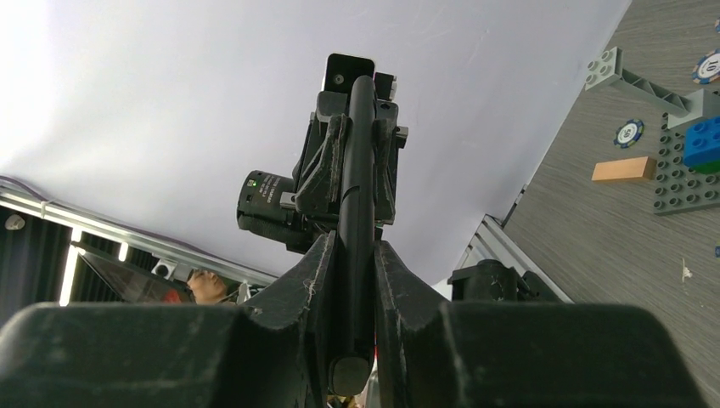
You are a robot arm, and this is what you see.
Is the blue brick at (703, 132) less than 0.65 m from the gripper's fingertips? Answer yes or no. Yes
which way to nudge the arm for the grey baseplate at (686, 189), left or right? Right
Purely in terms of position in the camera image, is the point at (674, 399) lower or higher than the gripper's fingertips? Lower
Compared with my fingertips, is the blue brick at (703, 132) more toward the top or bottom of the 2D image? Top
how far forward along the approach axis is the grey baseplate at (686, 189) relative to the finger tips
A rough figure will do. 0.16 m
